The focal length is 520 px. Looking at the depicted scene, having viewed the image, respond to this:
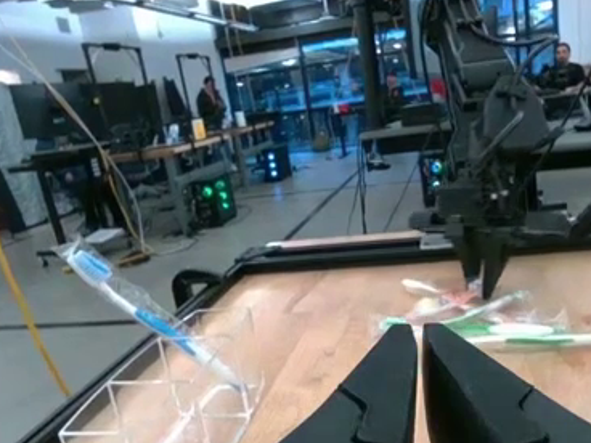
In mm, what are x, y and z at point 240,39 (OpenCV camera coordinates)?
(-490, -1671, 4987)

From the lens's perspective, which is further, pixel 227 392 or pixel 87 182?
pixel 87 182

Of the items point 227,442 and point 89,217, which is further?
point 89,217

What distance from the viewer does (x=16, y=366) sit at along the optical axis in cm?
275.4

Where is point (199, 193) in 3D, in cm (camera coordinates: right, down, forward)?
(-76.3, -22.4, 441.4)

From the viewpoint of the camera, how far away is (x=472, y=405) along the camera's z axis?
6.8 centimetres

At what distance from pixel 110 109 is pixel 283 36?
165.4 centimetres

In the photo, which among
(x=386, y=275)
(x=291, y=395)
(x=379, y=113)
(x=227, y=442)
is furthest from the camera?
(x=379, y=113)

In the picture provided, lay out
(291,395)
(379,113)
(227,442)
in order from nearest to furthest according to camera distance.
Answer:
(227,442) < (291,395) < (379,113)

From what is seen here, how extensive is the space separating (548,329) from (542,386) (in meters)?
0.094

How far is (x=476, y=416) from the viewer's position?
0.216 ft

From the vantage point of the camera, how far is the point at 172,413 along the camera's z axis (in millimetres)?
472

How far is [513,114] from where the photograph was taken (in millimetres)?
498

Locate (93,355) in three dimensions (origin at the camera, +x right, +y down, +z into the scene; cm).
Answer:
(-99.4, 67.2, 270.5)

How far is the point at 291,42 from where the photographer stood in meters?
4.846

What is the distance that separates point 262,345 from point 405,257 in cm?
27.3

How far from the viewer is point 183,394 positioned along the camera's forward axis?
503 mm

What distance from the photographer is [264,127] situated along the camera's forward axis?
4.982 meters

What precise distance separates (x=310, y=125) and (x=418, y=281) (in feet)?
14.482

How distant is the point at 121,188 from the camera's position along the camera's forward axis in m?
4.411

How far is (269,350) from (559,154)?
104.5 centimetres

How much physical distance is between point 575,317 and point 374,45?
1034 mm

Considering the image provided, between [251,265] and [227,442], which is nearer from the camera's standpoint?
[227,442]
